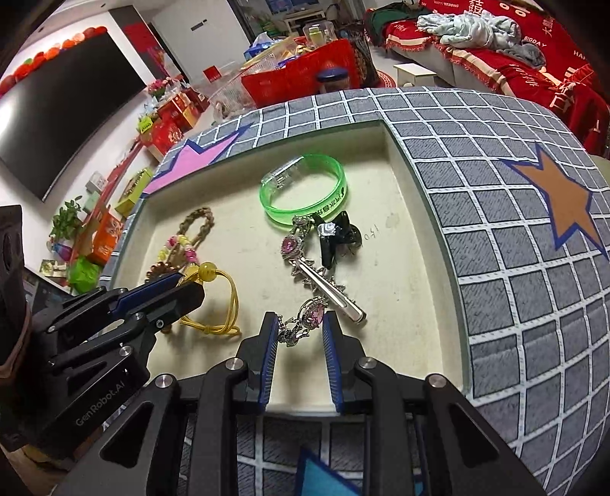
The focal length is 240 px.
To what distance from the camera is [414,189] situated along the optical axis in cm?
13.9

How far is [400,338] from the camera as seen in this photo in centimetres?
12.2

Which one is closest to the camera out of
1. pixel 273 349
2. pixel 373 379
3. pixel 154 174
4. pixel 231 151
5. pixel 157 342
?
pixel 373 379

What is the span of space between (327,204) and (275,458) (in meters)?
0.18

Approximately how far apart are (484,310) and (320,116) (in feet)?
0.95

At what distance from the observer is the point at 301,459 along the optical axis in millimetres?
105

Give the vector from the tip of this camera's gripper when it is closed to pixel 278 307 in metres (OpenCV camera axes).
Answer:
(-0.014, -0.005, 0.026)

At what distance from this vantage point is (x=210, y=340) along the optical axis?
159mm

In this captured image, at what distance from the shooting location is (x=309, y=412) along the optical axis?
90 millimetres

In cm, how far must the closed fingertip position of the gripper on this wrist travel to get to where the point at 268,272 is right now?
5.5

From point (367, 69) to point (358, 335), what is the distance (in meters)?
0.87

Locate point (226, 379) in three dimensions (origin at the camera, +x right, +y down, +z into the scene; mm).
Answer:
(-24, 40, 70)

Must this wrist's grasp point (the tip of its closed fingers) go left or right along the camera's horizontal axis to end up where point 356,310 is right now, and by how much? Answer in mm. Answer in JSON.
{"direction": "right", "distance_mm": 32}

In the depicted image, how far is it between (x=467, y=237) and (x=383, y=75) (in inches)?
37.86

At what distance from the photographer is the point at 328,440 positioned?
107 mm

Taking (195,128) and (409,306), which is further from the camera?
(195,128)

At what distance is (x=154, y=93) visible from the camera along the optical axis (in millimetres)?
1885

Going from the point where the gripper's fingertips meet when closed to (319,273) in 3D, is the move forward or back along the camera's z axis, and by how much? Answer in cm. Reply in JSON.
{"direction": "forward", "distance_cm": 2.1}

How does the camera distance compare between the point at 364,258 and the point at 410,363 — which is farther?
the point at 364,258

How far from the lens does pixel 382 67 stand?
152.4 cm

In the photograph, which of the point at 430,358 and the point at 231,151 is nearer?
the point at 430,358

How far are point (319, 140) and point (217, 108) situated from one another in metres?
0.57

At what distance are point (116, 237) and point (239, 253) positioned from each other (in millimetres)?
1564

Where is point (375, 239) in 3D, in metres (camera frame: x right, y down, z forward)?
(0.053, -0.015, 0.156)

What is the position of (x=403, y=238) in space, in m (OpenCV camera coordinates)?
(0.073, -0.016, 0.151)

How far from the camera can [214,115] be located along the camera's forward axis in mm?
592

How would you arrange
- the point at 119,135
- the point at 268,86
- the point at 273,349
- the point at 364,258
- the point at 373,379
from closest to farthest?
the point at 373,379 → the point at 273,349 → the point at 364,258 → the point at 268,86 → the point at 119,135
